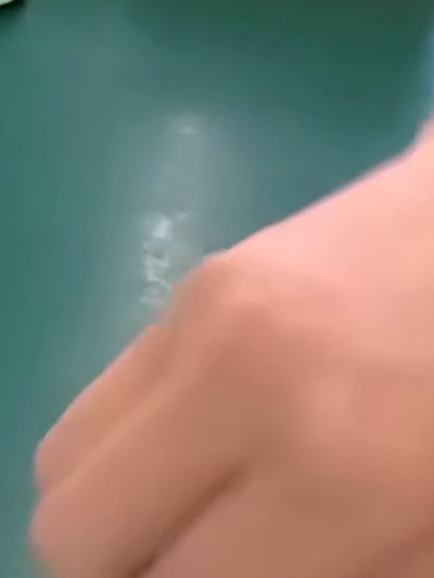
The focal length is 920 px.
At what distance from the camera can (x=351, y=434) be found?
0.443ft

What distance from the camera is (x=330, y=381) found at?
13.8 centimetres

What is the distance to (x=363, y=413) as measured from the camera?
0.136 metres

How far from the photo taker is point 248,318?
5.89 inches

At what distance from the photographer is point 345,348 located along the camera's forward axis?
0.142 meters

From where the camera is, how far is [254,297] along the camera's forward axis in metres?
0.152

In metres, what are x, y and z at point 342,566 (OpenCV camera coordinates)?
(0.019, 0.042, 0.140)

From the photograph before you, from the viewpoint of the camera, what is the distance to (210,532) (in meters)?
0.149

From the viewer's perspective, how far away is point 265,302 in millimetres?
151

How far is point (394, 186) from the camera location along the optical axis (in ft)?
0.587
